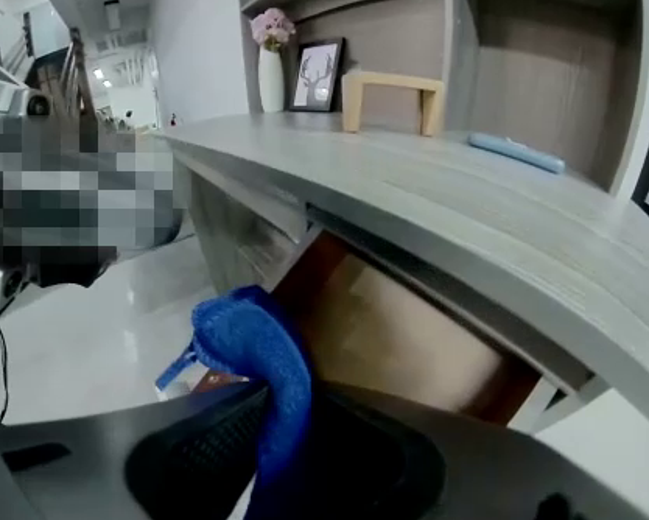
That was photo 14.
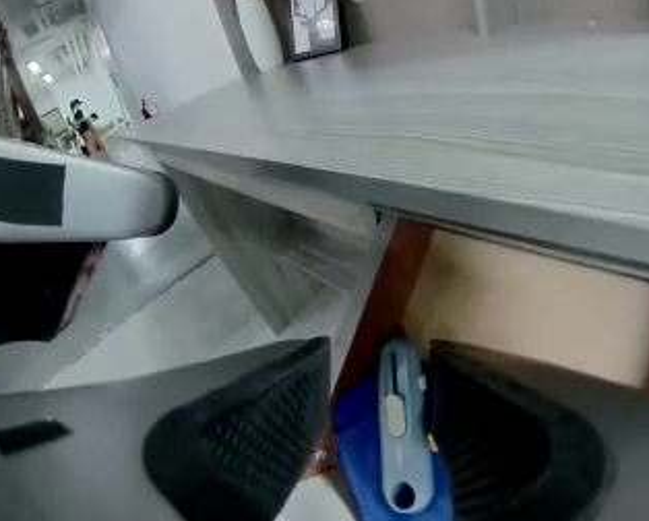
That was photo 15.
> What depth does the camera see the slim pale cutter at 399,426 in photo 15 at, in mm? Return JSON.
{"value_mm": 172}
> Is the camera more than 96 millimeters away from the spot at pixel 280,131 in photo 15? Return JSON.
{"value": true}
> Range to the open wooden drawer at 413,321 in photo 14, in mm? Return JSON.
{"value_mm": 183}
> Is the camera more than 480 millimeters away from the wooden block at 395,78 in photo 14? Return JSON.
{"value": false}
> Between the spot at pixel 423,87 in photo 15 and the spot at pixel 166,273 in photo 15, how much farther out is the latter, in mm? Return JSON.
{"value_mm": 777}
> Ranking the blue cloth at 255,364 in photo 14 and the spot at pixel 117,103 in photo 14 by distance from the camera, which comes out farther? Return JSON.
{"value": "spot at pixel 117,103 in photo 14"}
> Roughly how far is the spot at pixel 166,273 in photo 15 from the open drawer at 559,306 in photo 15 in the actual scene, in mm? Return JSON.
{"value_mm": 999}
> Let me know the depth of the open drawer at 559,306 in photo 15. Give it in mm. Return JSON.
{"value_mm": 157}
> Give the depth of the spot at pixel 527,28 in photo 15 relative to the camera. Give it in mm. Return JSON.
{"value_mm": 263}
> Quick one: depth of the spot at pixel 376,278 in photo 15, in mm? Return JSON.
{"value_mm": 186}
